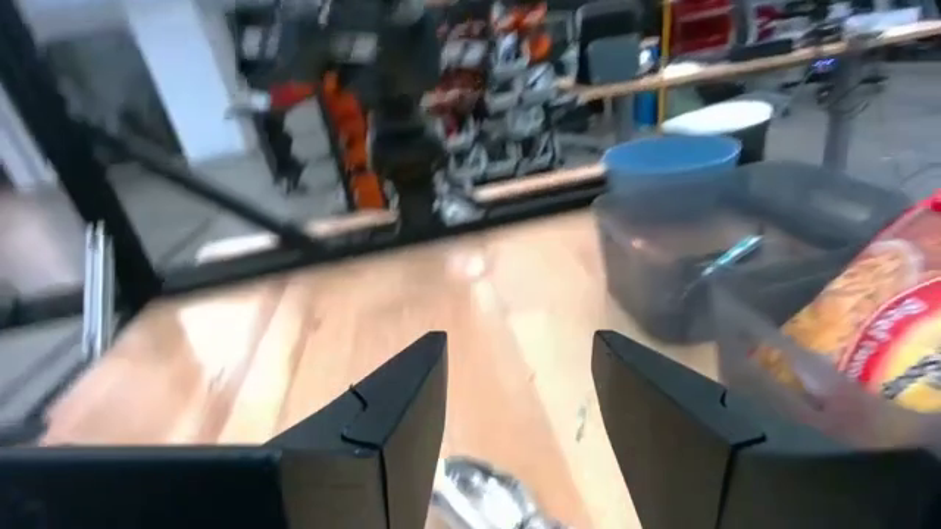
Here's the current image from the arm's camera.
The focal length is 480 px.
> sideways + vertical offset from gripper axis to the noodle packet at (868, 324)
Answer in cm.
19.7 cm to the right and 5.9 cm down
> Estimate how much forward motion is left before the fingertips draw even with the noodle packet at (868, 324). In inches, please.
4.9 in
